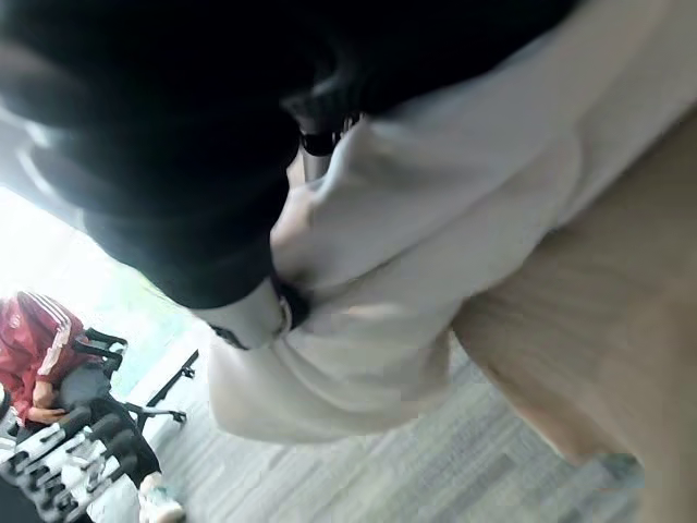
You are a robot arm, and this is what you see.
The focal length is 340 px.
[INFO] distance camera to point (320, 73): 6.1 cm.
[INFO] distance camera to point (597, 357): 14.1 cm.
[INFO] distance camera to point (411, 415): 17.2 cm.
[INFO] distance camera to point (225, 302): 9.1 cm.
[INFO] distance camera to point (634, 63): 8.9 cm.
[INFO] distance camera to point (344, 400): 15.4 cm.
